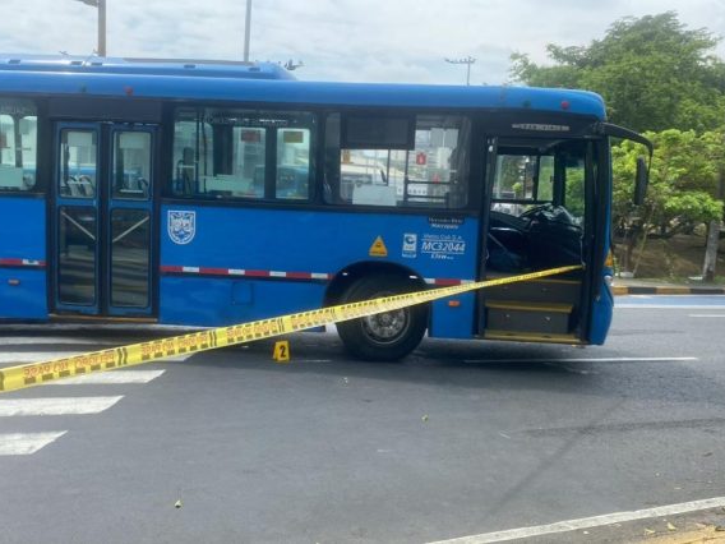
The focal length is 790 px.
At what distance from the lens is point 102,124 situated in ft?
28.8

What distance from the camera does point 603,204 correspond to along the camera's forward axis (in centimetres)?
837

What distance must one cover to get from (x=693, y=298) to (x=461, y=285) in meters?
13.3

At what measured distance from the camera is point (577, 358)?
957cm

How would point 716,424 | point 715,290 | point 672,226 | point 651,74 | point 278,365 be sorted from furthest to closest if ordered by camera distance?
point 651,74 > point 672,226 > point 715,290 > point 278,365 > point 716,424

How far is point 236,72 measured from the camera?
8.93m

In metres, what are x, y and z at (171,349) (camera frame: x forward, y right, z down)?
(6.19, -1.50, 0.61)

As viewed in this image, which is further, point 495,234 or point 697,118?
point 697,118

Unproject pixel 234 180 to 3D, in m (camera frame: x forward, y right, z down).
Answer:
(8.65, -1.41, -1.00)

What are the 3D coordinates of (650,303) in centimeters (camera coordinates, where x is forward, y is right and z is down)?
(1721, 628, 68)

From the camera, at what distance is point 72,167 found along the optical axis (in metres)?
8.86

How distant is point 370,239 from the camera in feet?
27.8

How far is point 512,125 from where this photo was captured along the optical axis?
830 cm

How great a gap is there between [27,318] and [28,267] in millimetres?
1196

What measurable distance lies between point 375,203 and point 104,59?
3760 mm

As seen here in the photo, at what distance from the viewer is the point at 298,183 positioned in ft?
28.2

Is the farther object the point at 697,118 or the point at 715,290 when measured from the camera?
the point at 697,118

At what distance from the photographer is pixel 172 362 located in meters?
8.26

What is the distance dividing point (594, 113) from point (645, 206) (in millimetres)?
15983

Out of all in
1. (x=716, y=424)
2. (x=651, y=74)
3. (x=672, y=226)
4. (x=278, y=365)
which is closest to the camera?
(x=716, y=424)

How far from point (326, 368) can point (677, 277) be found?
63.1 ft

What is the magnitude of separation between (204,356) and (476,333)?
296cm
